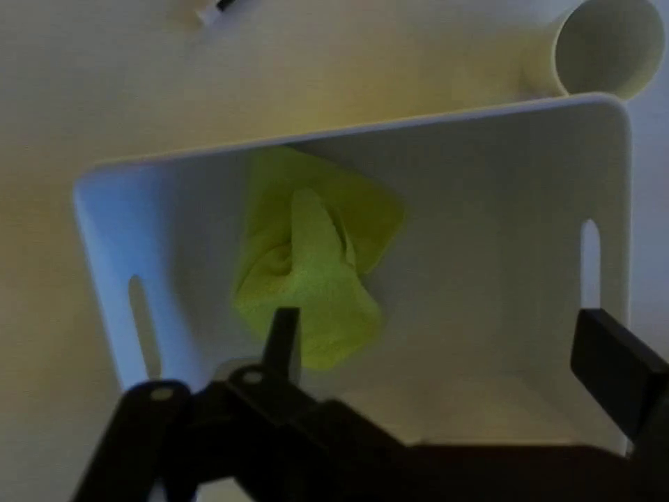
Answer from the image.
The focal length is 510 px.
estimated depth of the surface at <466, 75> (mm): 476
estimated depth of the surface at <122, 26> (mm): 479
farther object (the surface at <594, 147> | the surface at <208, 261>): surface at <208, 261>
the surface at <664, 233> depth value (mm): 504
the surface at <254, 256> z distance from camera (mm): 496
